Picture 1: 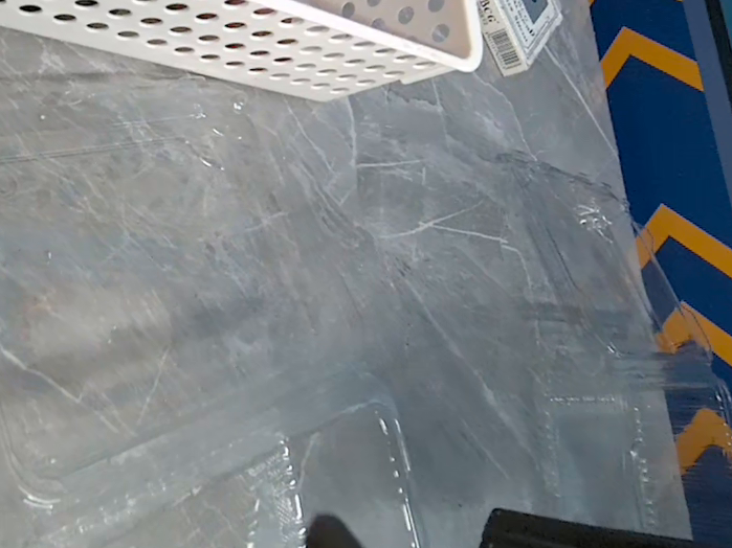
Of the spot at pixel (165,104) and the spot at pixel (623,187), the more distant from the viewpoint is the spot at pixel (623,187).
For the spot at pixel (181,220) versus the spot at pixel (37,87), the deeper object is the spot at pixel (181,220).
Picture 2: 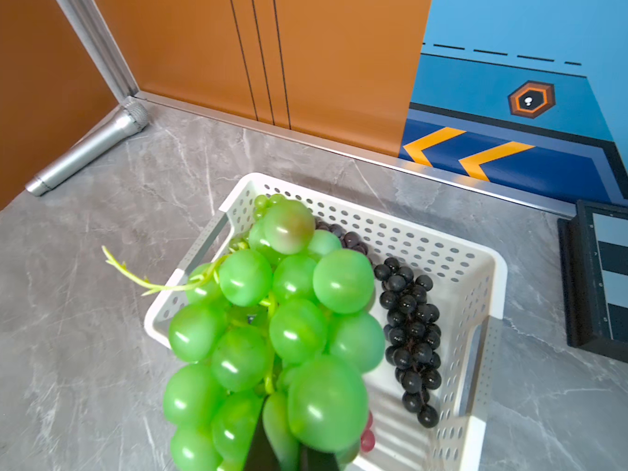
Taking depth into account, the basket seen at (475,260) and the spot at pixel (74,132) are 29.7 in apart.
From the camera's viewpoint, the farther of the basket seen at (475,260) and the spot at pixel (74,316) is the spot at pixel (74,316).
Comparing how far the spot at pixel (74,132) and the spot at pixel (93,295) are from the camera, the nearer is the spot at pixel (93,295).
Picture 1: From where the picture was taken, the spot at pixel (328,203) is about 15.2 in away.
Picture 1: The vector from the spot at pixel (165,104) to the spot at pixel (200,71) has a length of 0.9 in.
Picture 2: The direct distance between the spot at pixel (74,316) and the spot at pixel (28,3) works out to 19.9 in.
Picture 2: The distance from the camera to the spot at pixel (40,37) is 20.4 in.
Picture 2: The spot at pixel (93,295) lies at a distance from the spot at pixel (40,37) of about 18.2 in.
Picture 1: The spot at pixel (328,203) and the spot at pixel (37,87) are 6.9 in apart.
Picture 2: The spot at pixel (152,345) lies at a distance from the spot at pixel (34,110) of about 19.6 in.
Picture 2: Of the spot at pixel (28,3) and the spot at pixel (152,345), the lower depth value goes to the spot at pixel (152,345).
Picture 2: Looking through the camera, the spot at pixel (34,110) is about 21.1 in away.
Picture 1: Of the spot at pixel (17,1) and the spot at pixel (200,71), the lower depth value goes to the spot at pixel (17,1).
